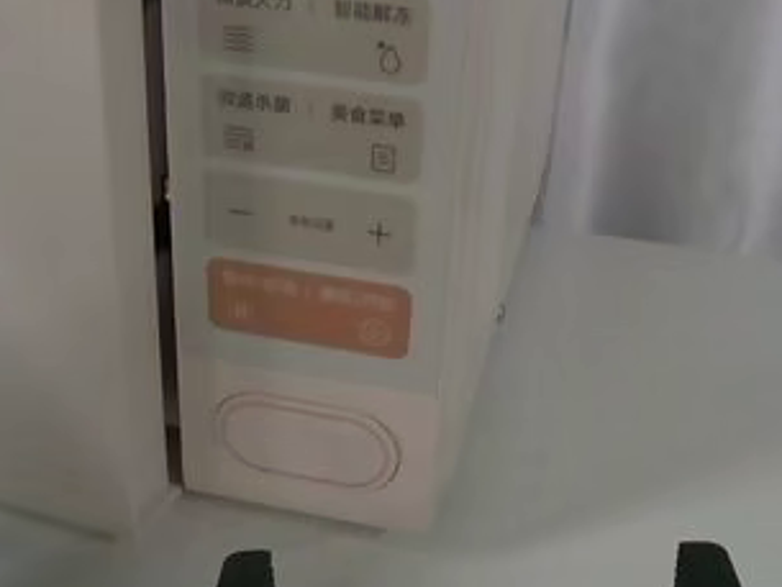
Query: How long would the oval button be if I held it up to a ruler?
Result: Probably 2.2 inches.
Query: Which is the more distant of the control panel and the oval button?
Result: The oval button sits farther back.
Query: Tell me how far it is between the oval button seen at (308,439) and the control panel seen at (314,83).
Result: It's about 4.4 inches.
